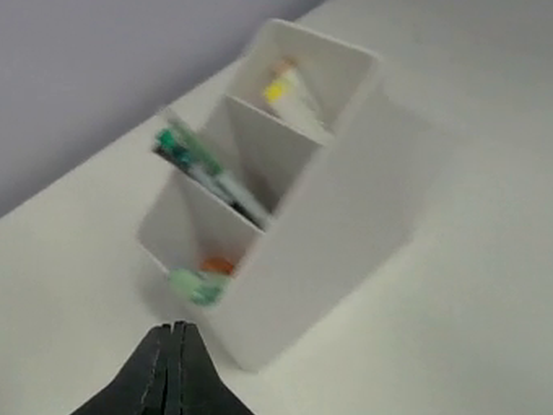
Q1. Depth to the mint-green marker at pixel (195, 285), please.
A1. 0.348 m

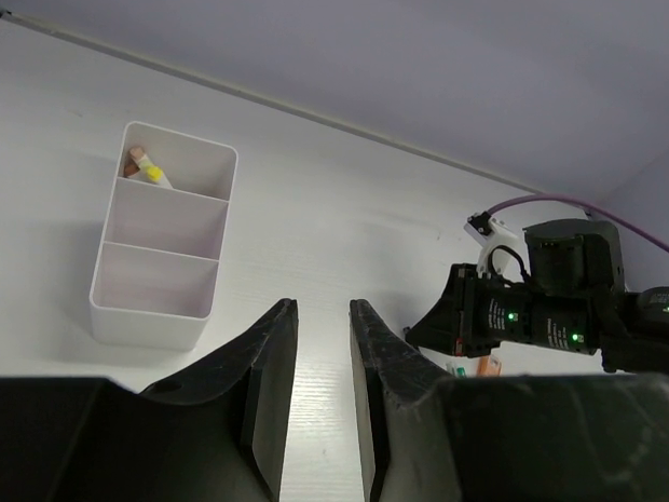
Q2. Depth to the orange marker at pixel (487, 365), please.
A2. 0.543 m

